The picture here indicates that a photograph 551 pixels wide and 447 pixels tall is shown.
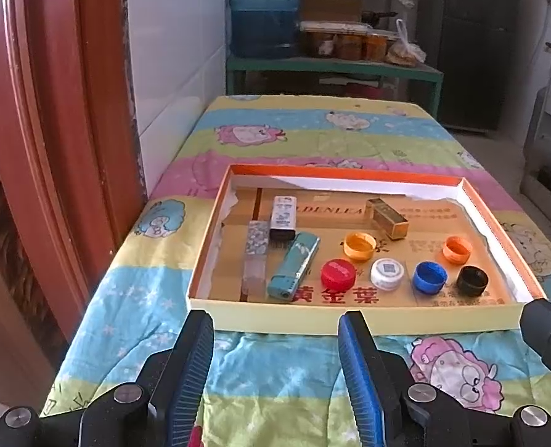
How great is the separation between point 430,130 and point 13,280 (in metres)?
0.773

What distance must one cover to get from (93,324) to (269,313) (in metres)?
0.145

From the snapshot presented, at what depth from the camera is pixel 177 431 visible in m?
0.073

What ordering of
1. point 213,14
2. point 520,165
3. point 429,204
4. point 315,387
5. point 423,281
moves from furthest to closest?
point 520,165
point 213,14
point 429,204
point 423,281
point 315,387

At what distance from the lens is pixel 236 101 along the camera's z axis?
81.8 cm

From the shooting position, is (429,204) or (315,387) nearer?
(315,387)

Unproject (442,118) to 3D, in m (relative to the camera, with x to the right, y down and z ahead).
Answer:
(1.101, -0.694, 2.281)

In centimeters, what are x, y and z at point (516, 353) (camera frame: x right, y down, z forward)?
(19.9, 10.8, 25.7)

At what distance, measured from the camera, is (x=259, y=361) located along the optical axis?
0.850 feet

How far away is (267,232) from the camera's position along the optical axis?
1.170 ft

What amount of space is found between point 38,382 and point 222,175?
53.2 centimetres

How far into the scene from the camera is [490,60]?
2041 mm

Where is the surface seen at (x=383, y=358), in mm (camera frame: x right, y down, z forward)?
(29, 36, 94)

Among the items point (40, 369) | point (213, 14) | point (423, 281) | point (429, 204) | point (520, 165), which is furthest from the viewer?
point (520, 165)

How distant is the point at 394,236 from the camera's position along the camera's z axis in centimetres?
37.5

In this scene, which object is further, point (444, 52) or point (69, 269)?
point (444, 52)

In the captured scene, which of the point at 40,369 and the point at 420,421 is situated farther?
the point at 40,369

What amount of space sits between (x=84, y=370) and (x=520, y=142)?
2.720 m

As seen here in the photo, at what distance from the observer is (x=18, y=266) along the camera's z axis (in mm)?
435

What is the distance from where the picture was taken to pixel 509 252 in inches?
13.02

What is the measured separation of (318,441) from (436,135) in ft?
2.092

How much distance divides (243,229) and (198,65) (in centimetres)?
51.3

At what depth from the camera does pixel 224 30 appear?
1173mm
